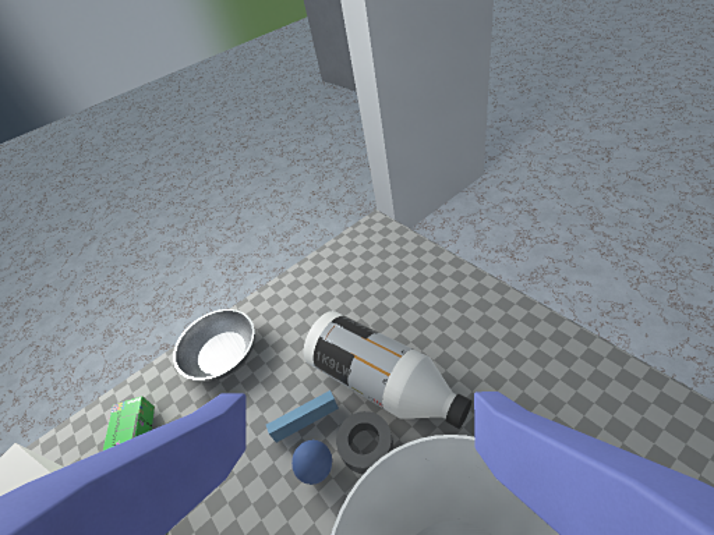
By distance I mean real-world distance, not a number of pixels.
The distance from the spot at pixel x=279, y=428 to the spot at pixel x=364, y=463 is 9.7 cm.
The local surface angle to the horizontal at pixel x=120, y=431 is 0 deg.
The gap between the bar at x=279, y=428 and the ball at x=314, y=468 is 2.7 cm.
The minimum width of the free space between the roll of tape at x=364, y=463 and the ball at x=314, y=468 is 0.7 cm.
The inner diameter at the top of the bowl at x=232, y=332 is 10.1 cm.
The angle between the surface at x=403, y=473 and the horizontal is 85 deg.
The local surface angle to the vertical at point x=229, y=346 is 90 deg.
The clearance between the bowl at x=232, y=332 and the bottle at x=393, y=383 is 8.1 cm.
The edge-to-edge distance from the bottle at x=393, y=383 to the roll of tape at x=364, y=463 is 0.8 cm.
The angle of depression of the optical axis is 45 deg.
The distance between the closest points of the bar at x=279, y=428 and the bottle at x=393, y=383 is 1.2 cm.
